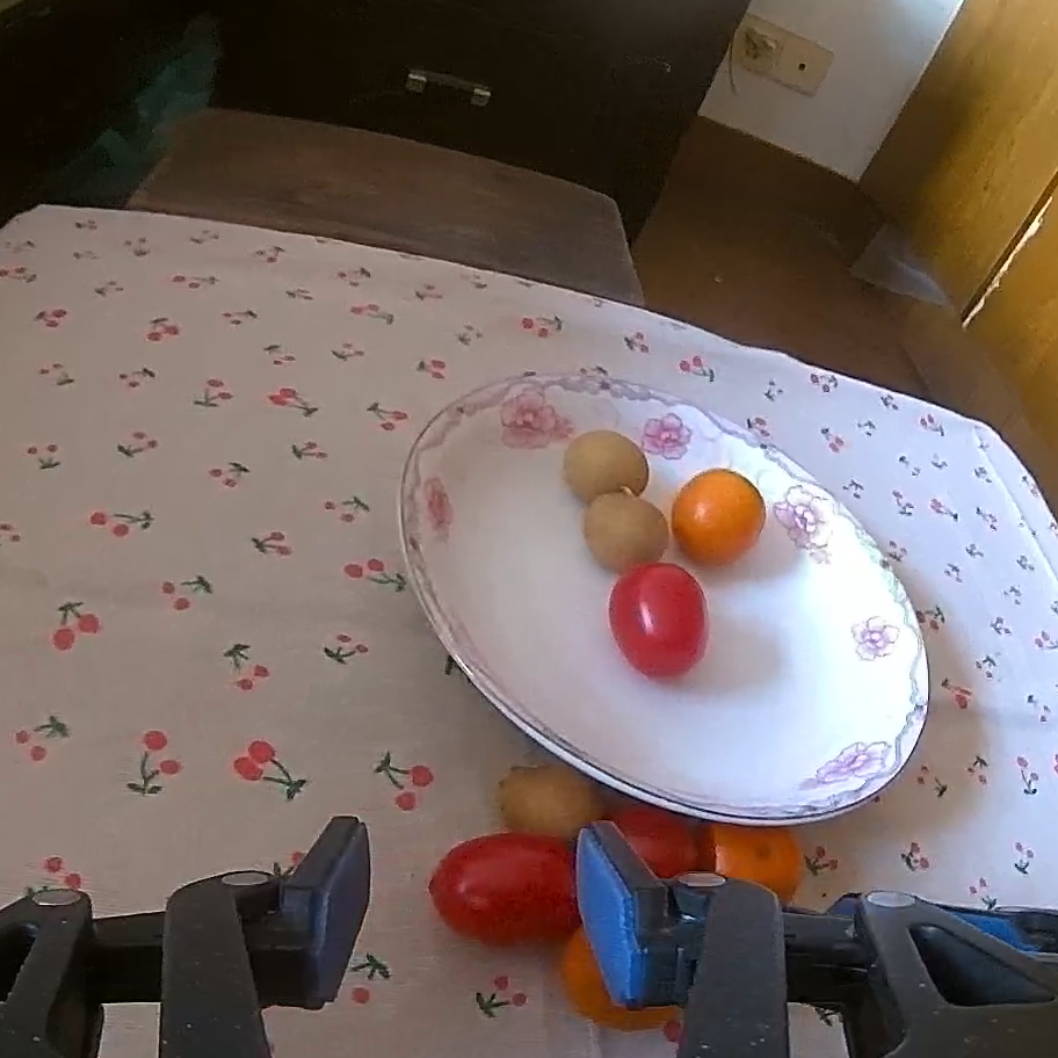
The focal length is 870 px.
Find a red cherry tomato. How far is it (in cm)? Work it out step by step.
Pixel: (658, 607)
Edges: (658, 563), (658, 678)
Size in the image = 678 - 563 = 115 px
Real size ≈ 3.4 cm
Depth = focal length · real size / size in the image = 870 · 3.4 / 115 = 25.7 cm
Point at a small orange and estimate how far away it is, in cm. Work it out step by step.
Pixel: (716, 519)
Edges: (684, 485), (748, 549)
Size in the image = √((748 - 684)² + (549 - 485)²) = 91 px
Real size ≈ 3.2 cm
Depth = focal length · real size / size in the image = 870 · 3.2 / 91 = 30.6 cm
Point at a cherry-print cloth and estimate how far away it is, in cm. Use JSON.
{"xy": [72, 607], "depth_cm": 22.6}
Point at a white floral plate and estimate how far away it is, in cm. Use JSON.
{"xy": [801, 712], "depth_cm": 27.3}
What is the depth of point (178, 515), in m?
0.259
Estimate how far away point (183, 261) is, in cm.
34.9
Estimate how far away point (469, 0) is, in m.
0.725
